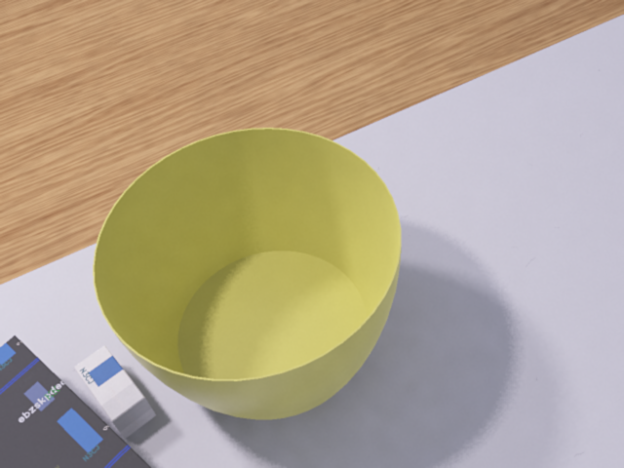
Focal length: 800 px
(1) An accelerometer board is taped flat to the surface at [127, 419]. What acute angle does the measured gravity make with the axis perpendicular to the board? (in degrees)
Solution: Approx. 90 deg.
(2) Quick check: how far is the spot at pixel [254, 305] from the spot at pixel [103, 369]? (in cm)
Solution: Approx. 13.4 cm.
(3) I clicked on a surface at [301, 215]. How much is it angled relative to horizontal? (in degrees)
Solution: Approx. 72 deg.
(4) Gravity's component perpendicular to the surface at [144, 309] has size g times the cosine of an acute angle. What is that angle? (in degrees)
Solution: Approx. 73 deg.
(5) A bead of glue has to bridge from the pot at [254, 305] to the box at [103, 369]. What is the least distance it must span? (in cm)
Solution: Approx. 2.2 cm.
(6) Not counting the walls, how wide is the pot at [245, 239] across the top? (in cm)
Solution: Approx. 21.6 cm.
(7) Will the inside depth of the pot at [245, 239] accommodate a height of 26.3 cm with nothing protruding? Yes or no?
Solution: No.
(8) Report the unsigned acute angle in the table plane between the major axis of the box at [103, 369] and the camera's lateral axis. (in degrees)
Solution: Approx. 51 deg.
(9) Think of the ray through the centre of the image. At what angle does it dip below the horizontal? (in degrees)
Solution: Approx. 52 deg.
